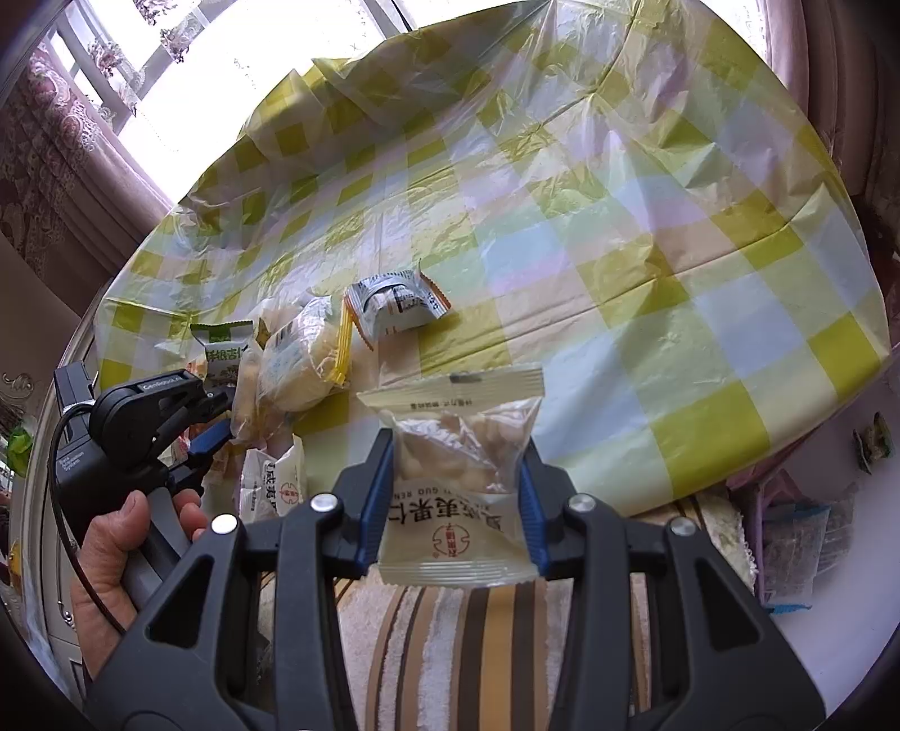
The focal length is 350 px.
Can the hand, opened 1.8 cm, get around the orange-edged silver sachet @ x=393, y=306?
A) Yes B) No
B
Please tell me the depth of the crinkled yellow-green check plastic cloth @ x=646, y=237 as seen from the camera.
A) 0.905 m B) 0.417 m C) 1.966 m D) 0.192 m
D
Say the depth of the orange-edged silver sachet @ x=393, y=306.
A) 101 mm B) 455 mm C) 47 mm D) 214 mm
D
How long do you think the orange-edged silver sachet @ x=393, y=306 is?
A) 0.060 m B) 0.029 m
A
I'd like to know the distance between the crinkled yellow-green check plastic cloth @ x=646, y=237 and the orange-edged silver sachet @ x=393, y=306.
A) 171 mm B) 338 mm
A
